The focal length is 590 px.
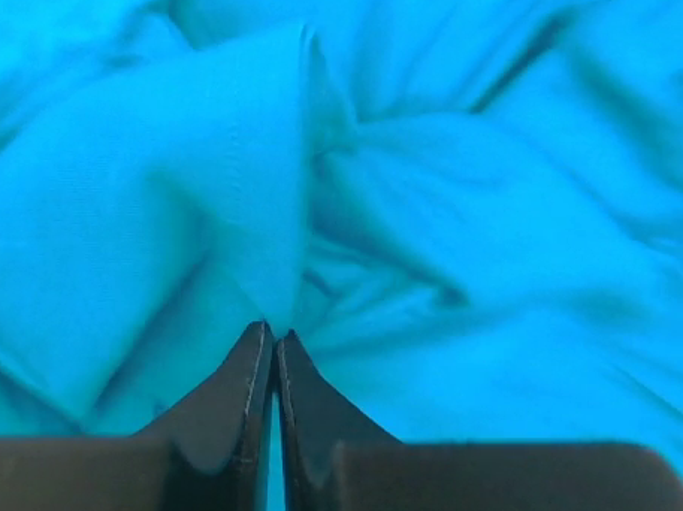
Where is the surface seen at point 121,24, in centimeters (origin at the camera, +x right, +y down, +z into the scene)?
(-6.3, -6.6, 16.2)

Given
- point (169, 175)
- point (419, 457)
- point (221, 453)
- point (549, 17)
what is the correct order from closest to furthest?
1. point (419, 457)
2. point (221, 453)
3. point (169, 175)
4. point (549, 17)

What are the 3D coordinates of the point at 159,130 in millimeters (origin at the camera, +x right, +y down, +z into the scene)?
(-45, -31, 142)

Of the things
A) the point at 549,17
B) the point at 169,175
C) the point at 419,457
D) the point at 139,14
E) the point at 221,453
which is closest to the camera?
the point at 419,457

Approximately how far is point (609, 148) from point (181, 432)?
171 mm

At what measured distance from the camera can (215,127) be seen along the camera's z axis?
5.63 inches

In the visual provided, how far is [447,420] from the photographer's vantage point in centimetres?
19.1

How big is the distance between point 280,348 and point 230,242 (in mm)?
40

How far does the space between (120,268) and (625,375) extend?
0.561 feet

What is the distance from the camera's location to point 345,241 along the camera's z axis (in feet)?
0.60

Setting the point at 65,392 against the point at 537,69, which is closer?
the point at 65,392

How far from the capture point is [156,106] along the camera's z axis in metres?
0.14

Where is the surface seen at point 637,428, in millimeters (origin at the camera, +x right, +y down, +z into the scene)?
(102, 60, 212)

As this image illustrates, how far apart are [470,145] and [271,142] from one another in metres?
0.07

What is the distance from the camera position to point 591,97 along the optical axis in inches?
7.78

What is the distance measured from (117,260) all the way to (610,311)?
0.511 ft

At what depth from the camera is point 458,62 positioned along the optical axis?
0.625 ft

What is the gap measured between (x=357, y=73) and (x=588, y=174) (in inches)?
3.17

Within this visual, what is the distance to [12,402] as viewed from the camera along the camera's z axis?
0.16 metres

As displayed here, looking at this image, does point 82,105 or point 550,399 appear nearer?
point 82,105

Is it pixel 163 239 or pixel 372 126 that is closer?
pixel 163 239

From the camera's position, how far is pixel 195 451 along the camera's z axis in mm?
71

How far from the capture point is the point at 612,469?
3.4cm
